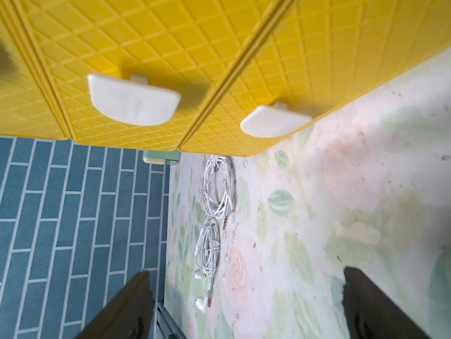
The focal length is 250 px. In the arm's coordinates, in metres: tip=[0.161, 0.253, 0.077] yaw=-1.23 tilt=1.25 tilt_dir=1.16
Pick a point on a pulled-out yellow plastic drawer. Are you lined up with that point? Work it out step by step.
Pulled-out yellow plastic drawer: at (375, 14)
Spot straight below the gripper: (372, 264)
Error right in the image ≈ 0.049 m
Error up in the image ≈ 0.084 m
Image right, in the arm's axes = (cos(yaw), sin(yaw)) = (cos(-1.23), sin(-1.23)) = (0.334, -0.942)
Image up, in the arm's axes = (-sin(yaw), cos(yaw)) = (0.942, 0.334)
Move = error right × image right + error up × image up = 0.049 × (0.334, -0.942) + 0.084 × (0.942, 0.334) = (0.095, -0.018) m
Target = tip + move = (0.161, 0.253) + (0.095, -0.018) = (0.256, 0.235) m
Length of the move = √(0.095² + (-0.018)²) = 0.097 m
Lined up (within 0.02 m)? 0.097 ≥ 0.02, so no
